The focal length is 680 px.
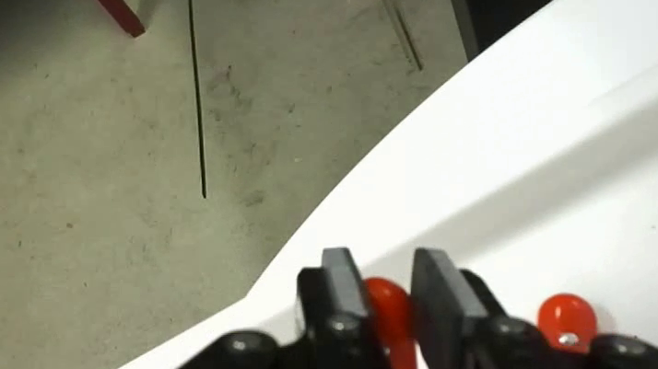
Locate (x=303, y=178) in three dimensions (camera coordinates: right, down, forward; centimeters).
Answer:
(-4.5, -1.1, 116.6)

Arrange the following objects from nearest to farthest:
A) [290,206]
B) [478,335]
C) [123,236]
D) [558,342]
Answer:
[478,335] → [558,342] → [290,206] → [123,236]

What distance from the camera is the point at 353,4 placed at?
1.278 metres

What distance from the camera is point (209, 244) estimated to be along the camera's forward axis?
3.855 feet

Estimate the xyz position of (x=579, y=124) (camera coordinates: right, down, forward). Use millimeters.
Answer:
(83, -20, 240)

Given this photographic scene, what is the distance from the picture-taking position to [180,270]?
1.174m

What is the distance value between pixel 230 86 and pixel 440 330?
1.201m

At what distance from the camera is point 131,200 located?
4.197ft

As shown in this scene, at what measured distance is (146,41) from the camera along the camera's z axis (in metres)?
1.446

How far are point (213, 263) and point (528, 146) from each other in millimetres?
963

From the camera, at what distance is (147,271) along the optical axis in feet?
3.922

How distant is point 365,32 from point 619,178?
1.030 m

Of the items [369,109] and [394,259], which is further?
[369,109]

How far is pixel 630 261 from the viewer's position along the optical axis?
0.235 metres

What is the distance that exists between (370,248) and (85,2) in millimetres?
1532

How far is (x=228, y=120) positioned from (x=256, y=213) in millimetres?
215

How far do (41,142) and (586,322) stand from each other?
4.655 ft

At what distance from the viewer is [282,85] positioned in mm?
1266

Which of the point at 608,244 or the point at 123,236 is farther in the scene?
the point at 123,236

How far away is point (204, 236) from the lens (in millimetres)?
1187

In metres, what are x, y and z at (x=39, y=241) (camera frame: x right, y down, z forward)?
(-0.590, 0.116, 1.321)

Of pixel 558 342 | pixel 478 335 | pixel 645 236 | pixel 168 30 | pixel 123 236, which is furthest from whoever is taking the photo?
pixel 168 30
